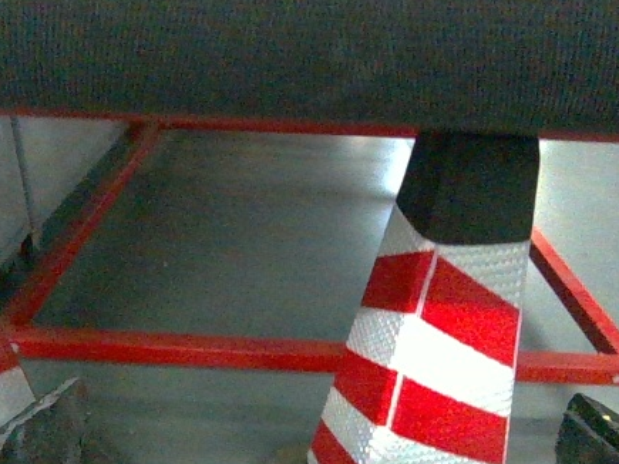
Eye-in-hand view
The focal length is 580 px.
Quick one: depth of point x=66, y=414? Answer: 9.1cm
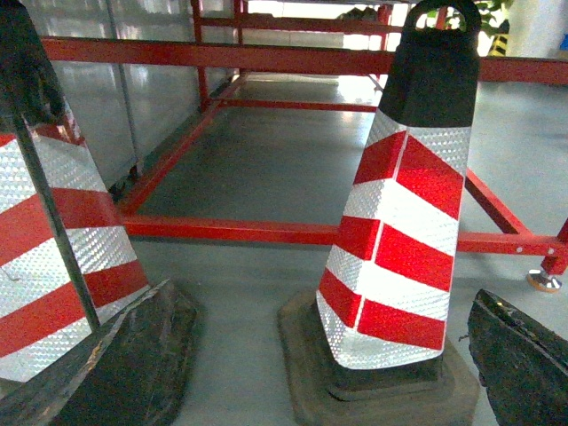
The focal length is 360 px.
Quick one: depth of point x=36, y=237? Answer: 45.1cm
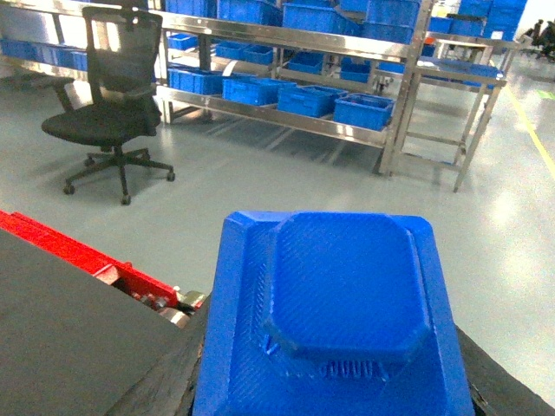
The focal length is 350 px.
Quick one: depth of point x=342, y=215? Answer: 7.4cm
